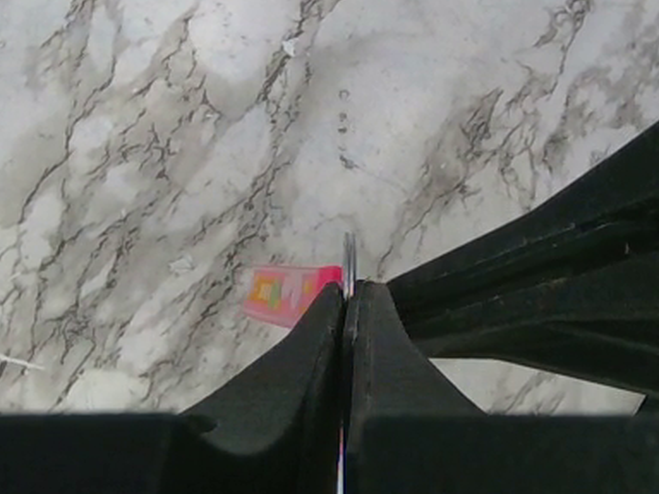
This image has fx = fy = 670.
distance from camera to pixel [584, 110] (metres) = 0.413
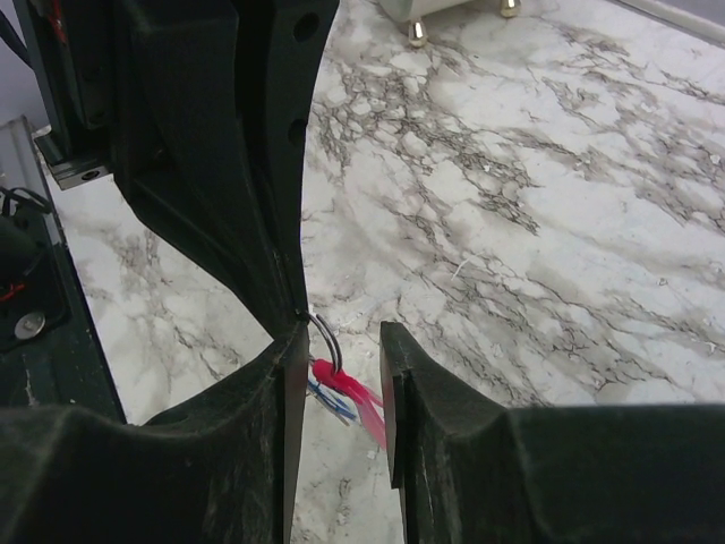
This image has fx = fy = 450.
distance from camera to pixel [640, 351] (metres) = 0.327
